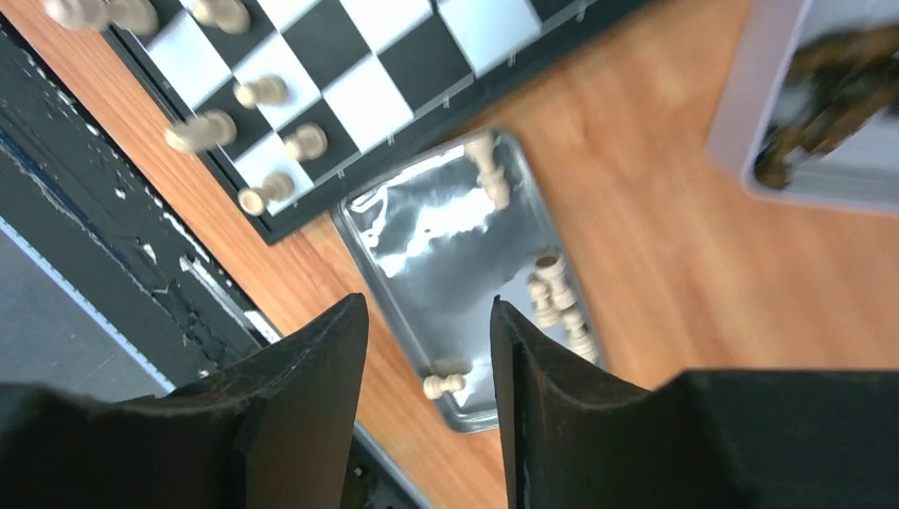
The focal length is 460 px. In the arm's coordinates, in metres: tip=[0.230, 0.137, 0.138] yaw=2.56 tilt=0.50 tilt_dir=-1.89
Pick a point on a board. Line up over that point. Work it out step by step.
Board: pixel (391, 68)
Going straight down, the gripper lands at: (468, 198)
Offset right in the image ≈ -0.036 m
Offset up in the image ≈ 0.072 m
Image right, in the arm's axes = (cos(yaw), sin(yaw)) = (cos(2.56), sin(2.56)) = (-0.836, 0.549)
Image up, in the arm's axes = (-sin(yaw), cos(yaw)) = (-0.549, -0.836)
Move = offset right × image right + offset up × image up = -0.036 × (-0.836, 0.549) + 0.072 × (-0.549, -0.836) = (-0.009, -0.080) m
Goal = tip + move = (0.230, 0.137) + (-0.009, -0.080) = (0.221, 0.057) m
Distance to move = √((-0.009)² + (-0.080)²) = 0.081 m
Already lined up (within 0.02 m)? 0.081 ≥ 0.02, so no
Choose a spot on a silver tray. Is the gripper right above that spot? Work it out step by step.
Silver tray: pixel (444, 251)
Going straight down, the gripper lands at: (468, 198)
Offset right in the image ≈ -0.015 m
Offset up in the image ≈ -0.035 m
Image right, in the arm's axes = (cos(yaw), sin(yaw)) = (cos(2.56), sin(2.56)) = (-0.836, 0.549)
Image up, in the arm's axes = (-sin(yaw), cos(yaw)) = (-0.549, -0.836)
Move = offset right × image right + offset up × image up = -0.015 × (-0.836, 0.549) + (-0.035) × (-0.549, -0.836) = (0.032, 0.021) m
Goal = tip + move = (0.230, 0.137) + (0.032, 0.021) = (0.262, 0.158) m
Distance to move = √(0.032² + 0.021²) = 0.038 m
Lined up (within 0.02 m)? 0.038 ≥ 0.02, so no
